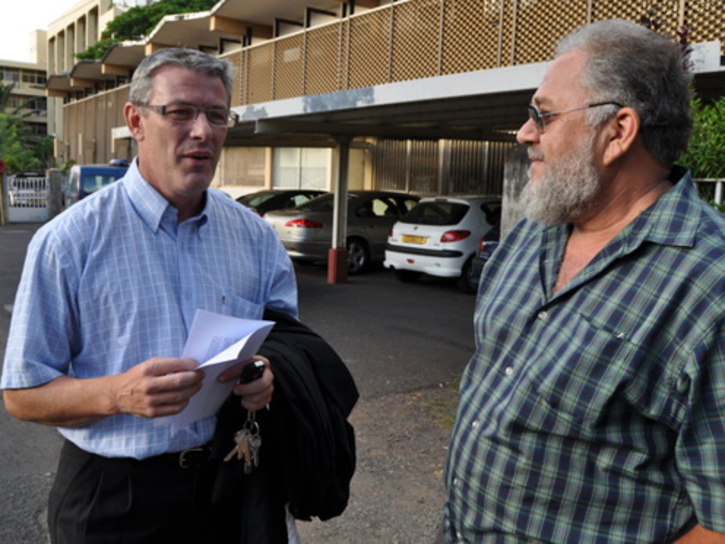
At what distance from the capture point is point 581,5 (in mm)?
8115

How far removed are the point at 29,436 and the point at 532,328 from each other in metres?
4.61

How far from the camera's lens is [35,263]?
1909mm

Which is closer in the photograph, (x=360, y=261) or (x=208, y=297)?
(x=208, y=297)

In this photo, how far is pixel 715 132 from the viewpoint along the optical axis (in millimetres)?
4571

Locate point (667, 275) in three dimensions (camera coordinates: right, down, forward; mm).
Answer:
(607, 7, 1527)

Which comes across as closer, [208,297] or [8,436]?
[208,297]

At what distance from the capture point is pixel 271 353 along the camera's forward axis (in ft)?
6.88

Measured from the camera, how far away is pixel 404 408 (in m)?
6.15

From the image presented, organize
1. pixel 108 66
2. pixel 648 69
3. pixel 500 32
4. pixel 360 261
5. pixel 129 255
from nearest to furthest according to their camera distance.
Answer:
pixel 648 69
pixel 129 255
pixel 500 32
pixel 360 261
pixel 108 66

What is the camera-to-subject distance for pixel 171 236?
7.00 feet

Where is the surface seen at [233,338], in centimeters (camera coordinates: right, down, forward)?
(-31, 16, 182)

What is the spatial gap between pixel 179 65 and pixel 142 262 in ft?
1.80

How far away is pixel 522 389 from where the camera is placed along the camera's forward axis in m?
1.68

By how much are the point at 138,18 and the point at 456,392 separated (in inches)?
1321

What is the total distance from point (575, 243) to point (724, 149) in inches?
125

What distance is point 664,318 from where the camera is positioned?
4.87ft

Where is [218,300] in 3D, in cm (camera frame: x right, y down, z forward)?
(-40, 8, 213)

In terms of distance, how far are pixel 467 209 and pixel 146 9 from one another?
90.5 feet

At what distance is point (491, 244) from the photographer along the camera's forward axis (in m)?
11.2

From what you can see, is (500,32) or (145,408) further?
(500,32)

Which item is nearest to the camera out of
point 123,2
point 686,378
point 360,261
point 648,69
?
point 686,378

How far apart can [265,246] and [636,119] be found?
115 cm
